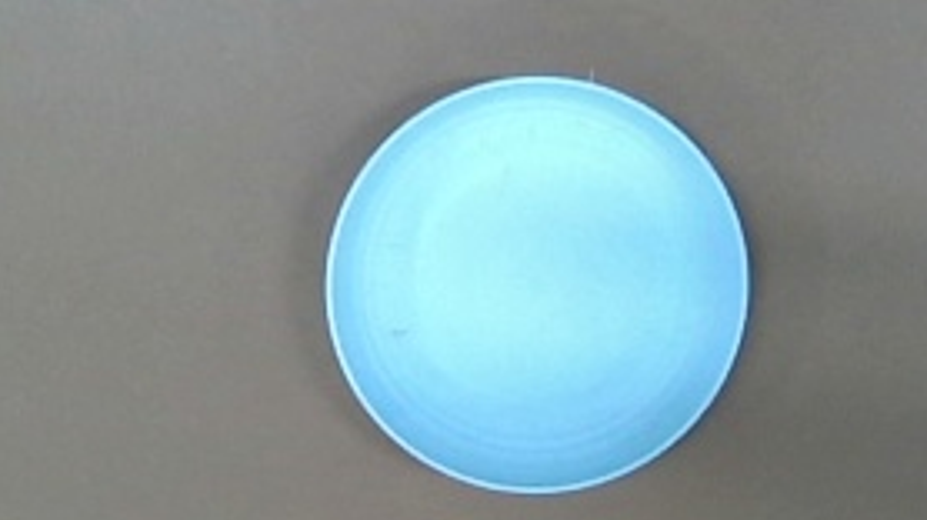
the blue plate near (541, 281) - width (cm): 20.2
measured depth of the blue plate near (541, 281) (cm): 62.7
